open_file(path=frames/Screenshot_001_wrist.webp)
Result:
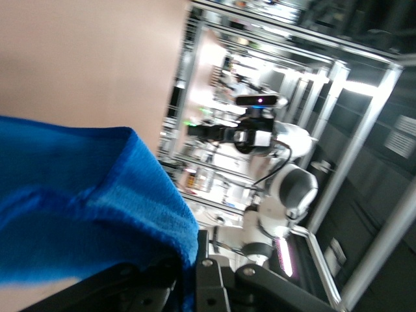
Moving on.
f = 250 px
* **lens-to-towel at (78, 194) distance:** 5.2 inches
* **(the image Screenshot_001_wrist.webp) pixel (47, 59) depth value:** 19.7 inches
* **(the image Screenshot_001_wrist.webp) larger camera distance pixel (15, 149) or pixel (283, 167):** Pixel (283, 167)
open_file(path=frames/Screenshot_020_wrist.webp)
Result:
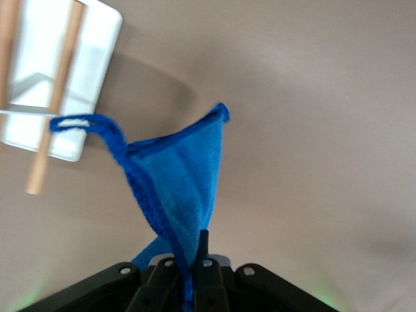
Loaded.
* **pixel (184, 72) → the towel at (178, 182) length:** 10.4 inches
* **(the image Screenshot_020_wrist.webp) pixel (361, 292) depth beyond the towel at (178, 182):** 28.1 inches
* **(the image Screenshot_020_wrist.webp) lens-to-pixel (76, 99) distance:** 14.5 inches
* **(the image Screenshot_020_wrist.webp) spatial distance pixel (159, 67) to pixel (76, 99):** 5.1 inches
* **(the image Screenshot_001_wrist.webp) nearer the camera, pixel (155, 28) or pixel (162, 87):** Pixel (155, 28)
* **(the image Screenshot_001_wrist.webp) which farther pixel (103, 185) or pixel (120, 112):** Pixel (120, 112)
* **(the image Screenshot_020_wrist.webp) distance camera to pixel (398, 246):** 30.5 inches
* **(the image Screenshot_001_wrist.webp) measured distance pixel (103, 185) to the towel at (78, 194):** 0.6 inches
